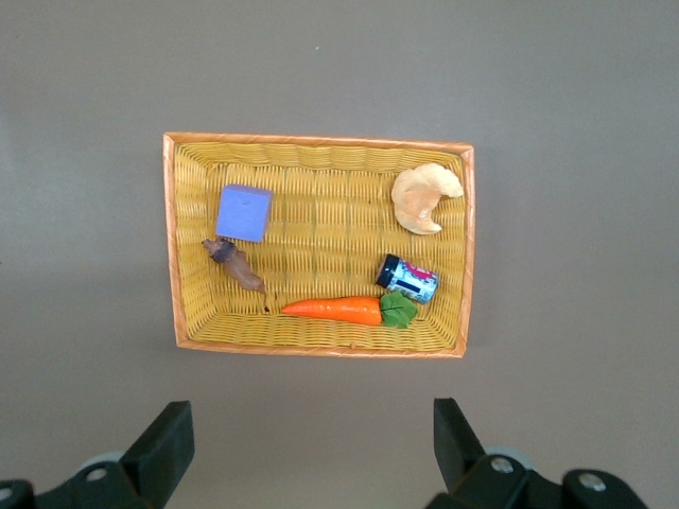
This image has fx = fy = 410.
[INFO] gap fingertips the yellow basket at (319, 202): 44.1 centimeters
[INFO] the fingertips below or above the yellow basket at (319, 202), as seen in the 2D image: below
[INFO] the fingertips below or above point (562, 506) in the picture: above
